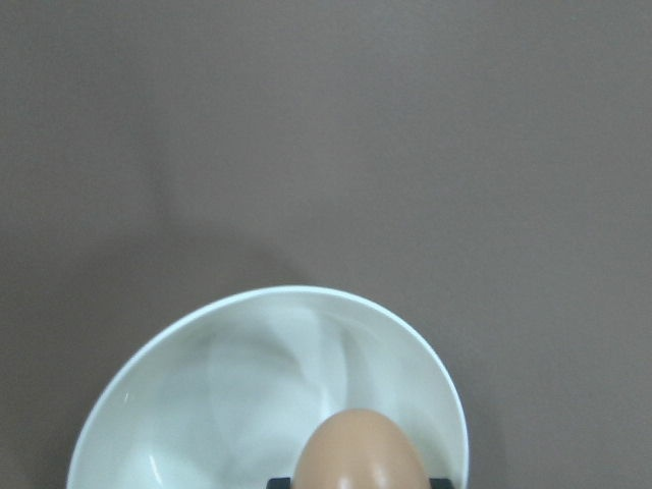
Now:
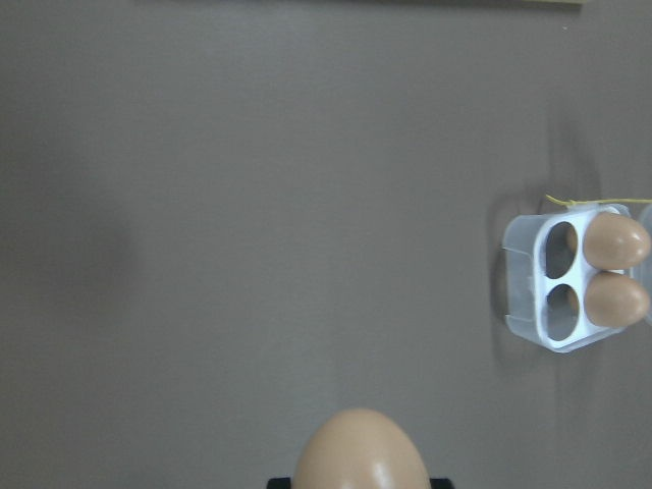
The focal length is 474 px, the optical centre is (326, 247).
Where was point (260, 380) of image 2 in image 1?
out of view
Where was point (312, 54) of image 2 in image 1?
out of view
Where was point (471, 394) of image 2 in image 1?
out of view
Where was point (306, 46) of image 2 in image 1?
out of view
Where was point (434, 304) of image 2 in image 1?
out of view
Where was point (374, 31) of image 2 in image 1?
out of view
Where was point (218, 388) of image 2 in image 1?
out of view
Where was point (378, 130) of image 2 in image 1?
out of view
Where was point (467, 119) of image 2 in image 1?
out of view
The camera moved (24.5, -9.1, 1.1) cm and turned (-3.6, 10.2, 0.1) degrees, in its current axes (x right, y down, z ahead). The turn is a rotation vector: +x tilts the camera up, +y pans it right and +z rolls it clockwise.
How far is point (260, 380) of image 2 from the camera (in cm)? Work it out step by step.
In image 1: out of view, so can't triangulate
Estimated depth ~ 28.5 cm
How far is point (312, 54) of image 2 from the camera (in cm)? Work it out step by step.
In image 1: out of view, so can't triangulate
Estimated depth ~ 27.9 cm
